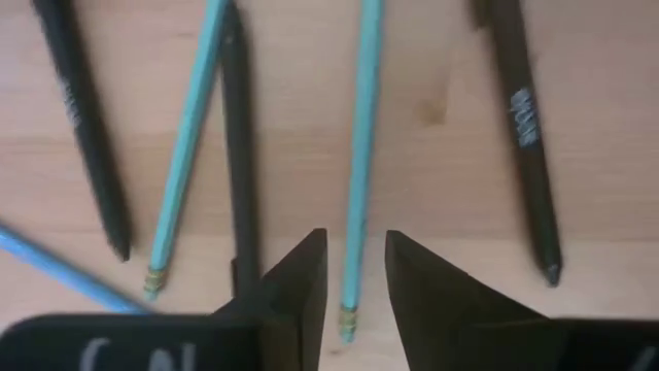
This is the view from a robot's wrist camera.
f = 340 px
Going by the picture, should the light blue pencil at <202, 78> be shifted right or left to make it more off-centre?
left
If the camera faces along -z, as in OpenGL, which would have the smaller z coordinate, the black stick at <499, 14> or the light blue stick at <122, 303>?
the light blue stick
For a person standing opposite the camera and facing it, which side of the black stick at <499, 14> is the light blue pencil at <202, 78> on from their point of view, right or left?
right
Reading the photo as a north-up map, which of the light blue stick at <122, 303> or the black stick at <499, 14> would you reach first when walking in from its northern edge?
the black stick
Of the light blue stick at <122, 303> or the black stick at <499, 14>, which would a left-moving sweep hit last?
the light blue stick
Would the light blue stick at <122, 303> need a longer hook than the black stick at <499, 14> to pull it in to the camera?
yes
